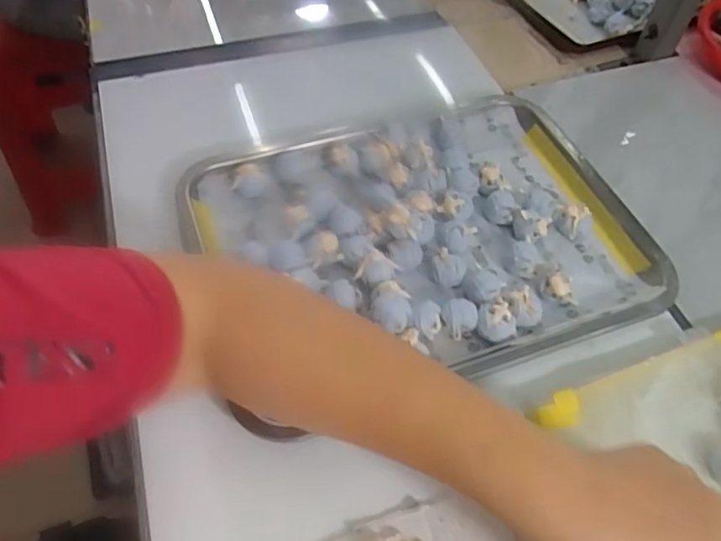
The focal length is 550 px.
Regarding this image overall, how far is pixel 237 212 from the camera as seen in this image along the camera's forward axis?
0.469 meters

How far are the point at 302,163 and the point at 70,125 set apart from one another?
3.573 ft

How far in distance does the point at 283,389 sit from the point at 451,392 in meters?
0.083

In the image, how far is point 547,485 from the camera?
0.798 ft

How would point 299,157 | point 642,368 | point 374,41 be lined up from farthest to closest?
point 374,41
point 299,157
point 642,368

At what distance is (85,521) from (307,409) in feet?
1.060

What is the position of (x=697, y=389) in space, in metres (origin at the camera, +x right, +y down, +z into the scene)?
(0.240, 0.084, 0.394)

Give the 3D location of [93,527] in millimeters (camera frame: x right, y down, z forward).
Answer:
(-230, 221, 476)

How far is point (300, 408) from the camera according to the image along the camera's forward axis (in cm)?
27.6

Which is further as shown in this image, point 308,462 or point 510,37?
point 510,37

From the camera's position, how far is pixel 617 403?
383 millimetres

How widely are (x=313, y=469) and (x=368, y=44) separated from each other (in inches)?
18.98

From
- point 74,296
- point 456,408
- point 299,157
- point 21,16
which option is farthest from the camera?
point 21,16

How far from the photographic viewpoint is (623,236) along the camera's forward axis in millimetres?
469

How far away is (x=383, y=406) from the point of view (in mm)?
258

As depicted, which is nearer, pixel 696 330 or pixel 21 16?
pixel 696 330

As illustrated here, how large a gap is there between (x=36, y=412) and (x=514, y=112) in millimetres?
482

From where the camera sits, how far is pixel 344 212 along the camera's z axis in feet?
1.457

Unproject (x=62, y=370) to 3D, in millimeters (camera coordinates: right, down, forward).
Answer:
(-117, 39, 218)

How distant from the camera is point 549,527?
0.786 ft

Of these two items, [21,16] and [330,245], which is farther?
[21,16]

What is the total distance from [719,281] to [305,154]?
36.8 cm

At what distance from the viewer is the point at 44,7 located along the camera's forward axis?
1.063 metres
